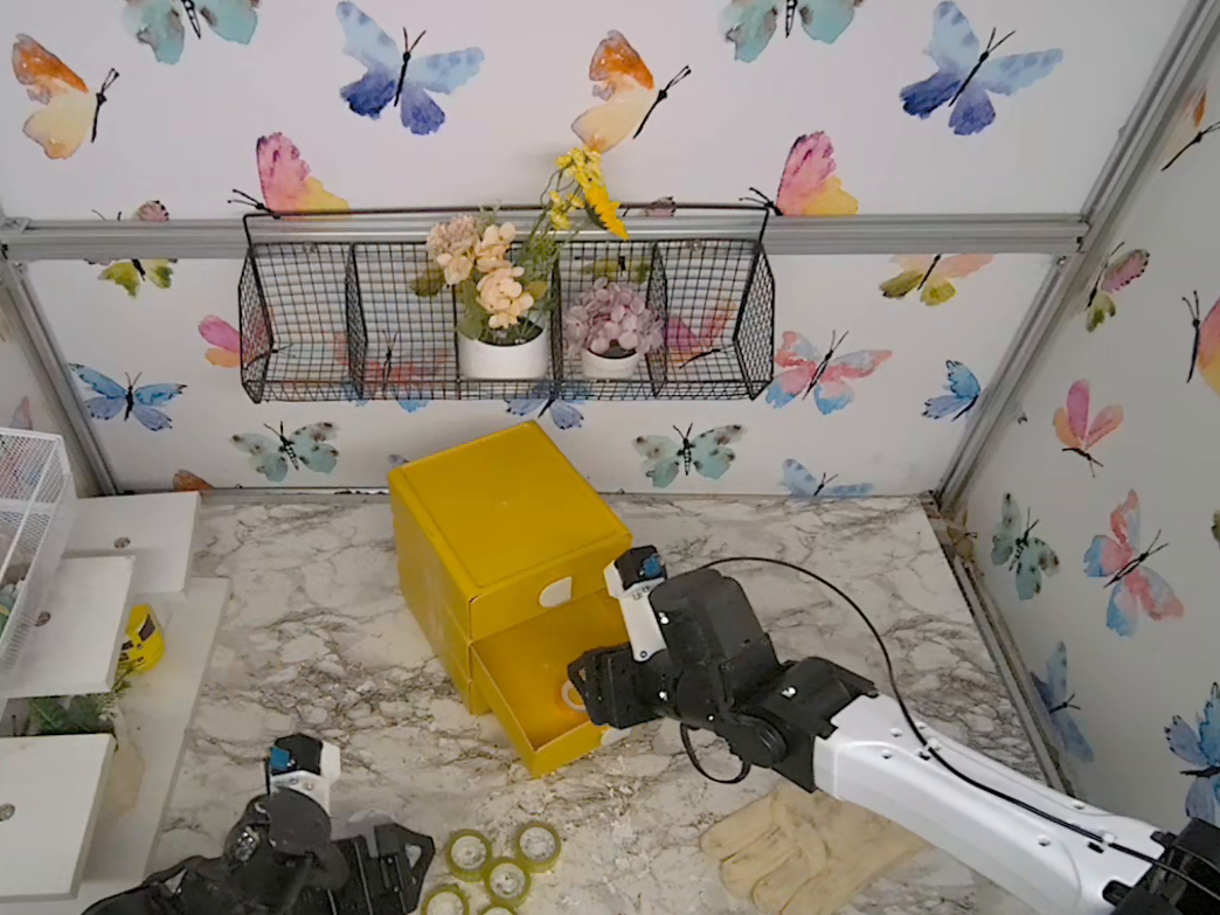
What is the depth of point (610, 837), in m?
0.927
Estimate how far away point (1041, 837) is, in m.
0.473
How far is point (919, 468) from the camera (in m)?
1.230
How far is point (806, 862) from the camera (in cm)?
90.0
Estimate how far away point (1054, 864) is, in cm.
46.4
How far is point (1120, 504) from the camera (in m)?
0.939
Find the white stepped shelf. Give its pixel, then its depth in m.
(143, 639), 0.997 m
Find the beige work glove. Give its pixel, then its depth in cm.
(801, 859), 90.0 cm
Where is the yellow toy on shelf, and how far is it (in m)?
(144, 633), 0.992 m
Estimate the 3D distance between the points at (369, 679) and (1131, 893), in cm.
77.2
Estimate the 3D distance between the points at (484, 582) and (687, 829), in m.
0.346
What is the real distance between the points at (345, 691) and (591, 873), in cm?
35.2
